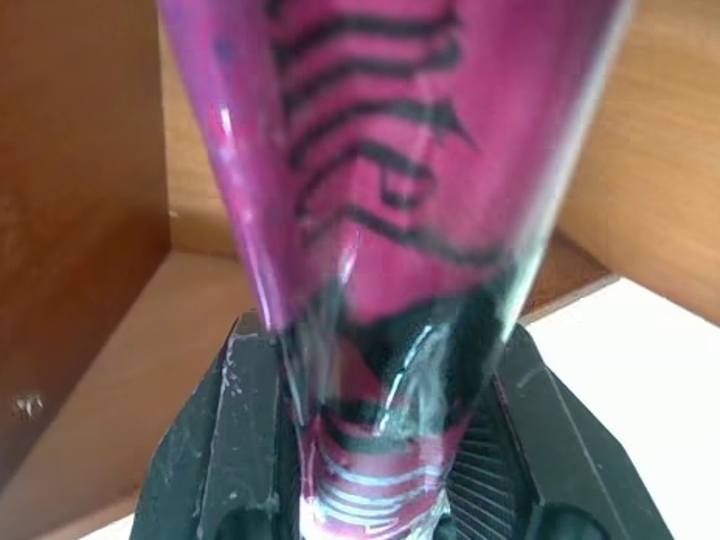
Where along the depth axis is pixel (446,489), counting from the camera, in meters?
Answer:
approximately 0.078 meters
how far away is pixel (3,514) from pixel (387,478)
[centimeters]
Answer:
approximately 19.5 centimeters
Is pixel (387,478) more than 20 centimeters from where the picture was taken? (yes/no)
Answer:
no
